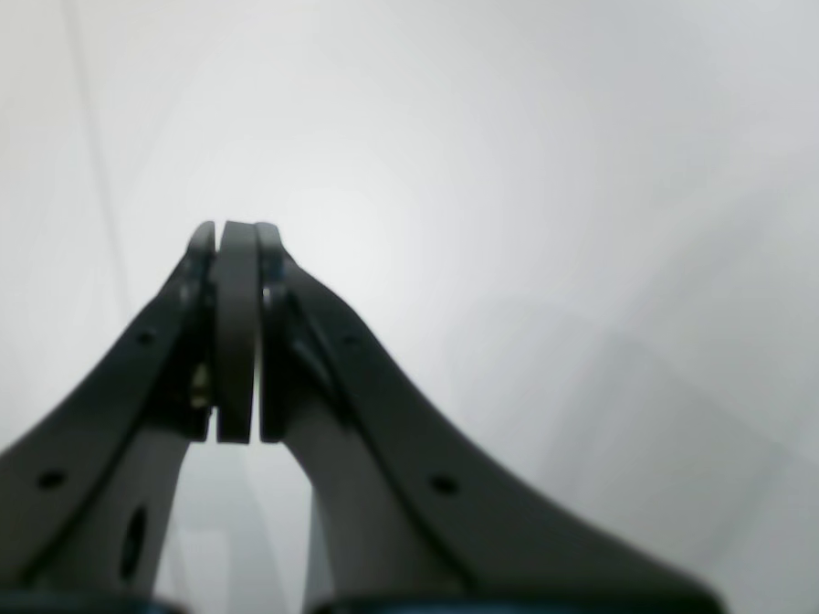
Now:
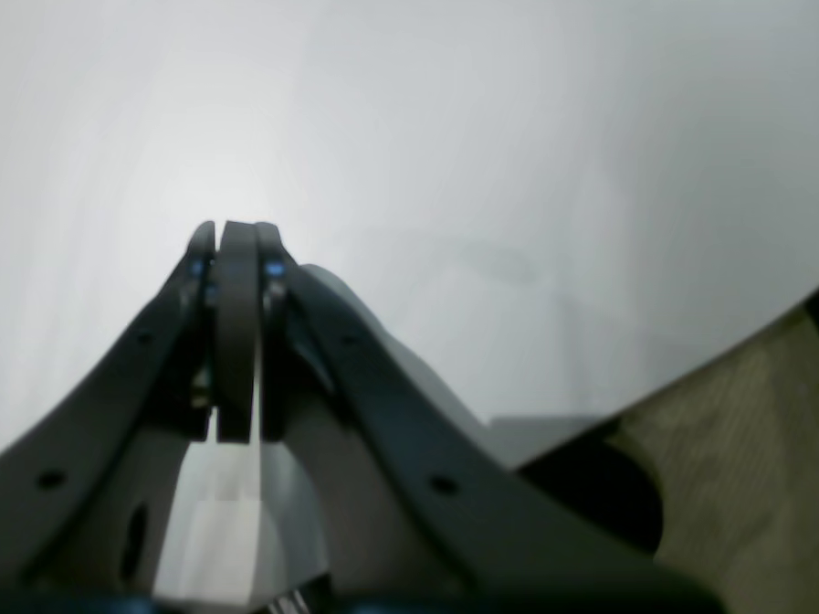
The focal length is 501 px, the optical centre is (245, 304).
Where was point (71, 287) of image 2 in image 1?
[500, 388]
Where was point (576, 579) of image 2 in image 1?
on the gripper
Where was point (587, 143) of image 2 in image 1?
out of view
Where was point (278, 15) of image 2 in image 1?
[813, 185]
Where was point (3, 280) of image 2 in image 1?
[421, 357]
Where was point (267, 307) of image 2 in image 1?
on the gripper
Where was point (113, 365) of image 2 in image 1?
on the gripper
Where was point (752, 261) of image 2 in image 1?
out of view
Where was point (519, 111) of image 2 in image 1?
out of view
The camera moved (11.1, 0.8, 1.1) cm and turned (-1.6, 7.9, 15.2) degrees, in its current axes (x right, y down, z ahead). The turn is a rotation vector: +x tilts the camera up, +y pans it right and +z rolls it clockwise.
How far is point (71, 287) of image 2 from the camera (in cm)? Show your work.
In image 1: (500, 388)
Lens distortion: small
With the camera's turn undone = (500, 388) rotated by (1.6, -7.9, -15.2) degrees = (429, 313)
Parallax in x = 429 - 71 = 358 px
Pixels from centre = 429 - 245 = 184 px
Depth = (focal length · move right - pixels from centre · move ahead) / parallax = (501 · 11.1 - 184 · 1.1) / 358 = (5561.1 - 202.4) / 358 = 5358.7 / 358 = 15.0 cm
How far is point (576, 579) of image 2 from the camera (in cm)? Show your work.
In image 1: it moves with the camera, so can't triangulate
Depth ≈ 4.5 cm
